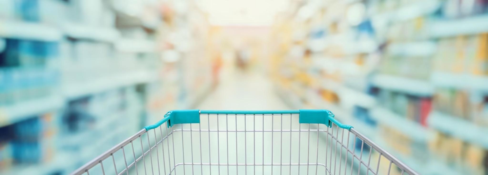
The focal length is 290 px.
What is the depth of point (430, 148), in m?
0.733
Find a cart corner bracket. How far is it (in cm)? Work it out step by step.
Pixel: (316, 116)
Edges: (299, 115), (332, 117)
Apparent size = sqrt((332 - 299)^2 + (117 - 115)^2) = 33 px
Real size ≈ 7.7 cm
Distance = focal length * real size / apparent size = 290 * 7.7 / 33 = 67.7 cm
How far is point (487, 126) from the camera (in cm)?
58.6
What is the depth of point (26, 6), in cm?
59.8
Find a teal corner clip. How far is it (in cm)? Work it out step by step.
Pixel: (177, 118)
Edges: (144, 127), (199, 113)
Apparent size = sqrt((199 - 144)^2 + (127 - 113)^2) = 57 px
Real size ≈ 13.0 cm
Distance = focal length * real size / apparent size = 290 * 13.0 / 57 = 66.1 cm
